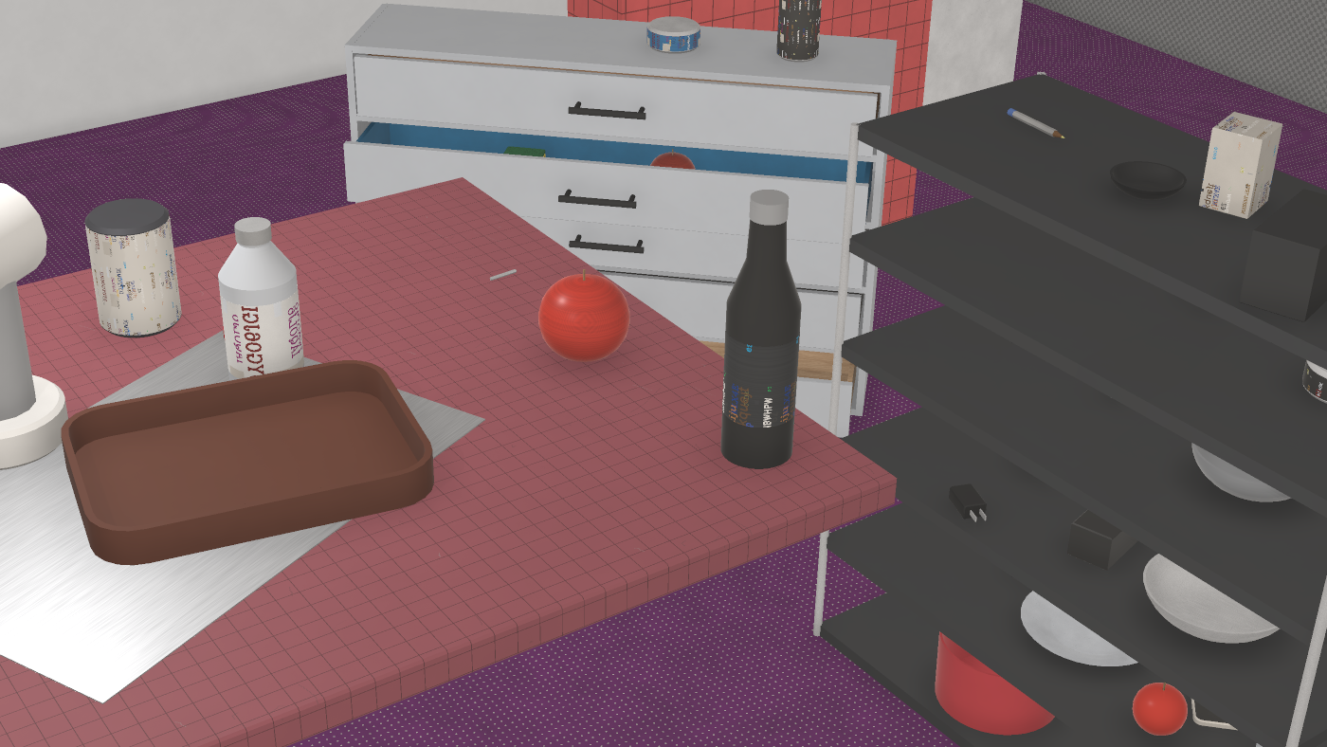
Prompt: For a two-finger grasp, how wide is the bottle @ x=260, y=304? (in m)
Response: 0.06 m

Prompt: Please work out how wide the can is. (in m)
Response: 0.07 m

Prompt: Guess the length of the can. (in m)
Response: 0.13 m

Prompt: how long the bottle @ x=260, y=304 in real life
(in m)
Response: 0.14 m

